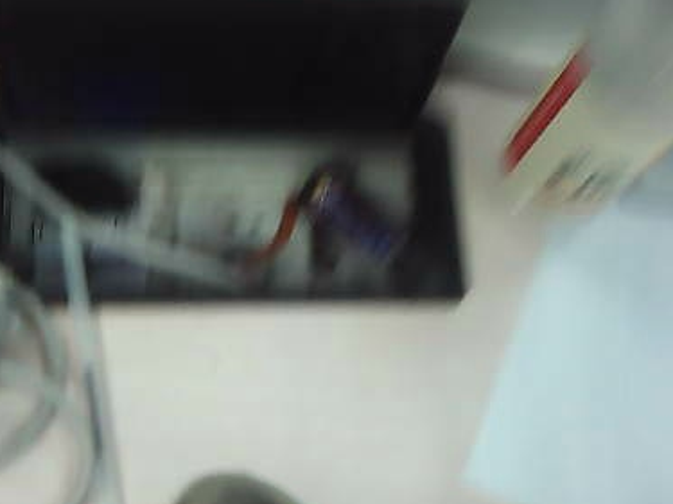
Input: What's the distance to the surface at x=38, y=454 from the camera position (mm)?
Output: 367 mm or so.
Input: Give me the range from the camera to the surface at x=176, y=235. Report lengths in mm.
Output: About 418 mm.
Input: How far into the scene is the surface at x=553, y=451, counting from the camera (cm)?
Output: Approximately 41.6 cm.
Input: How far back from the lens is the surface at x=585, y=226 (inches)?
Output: Close to 18.2 in.
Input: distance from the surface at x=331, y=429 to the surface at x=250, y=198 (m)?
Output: Straight line: 0.129 m.
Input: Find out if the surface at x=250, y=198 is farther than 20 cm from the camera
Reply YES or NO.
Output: YES
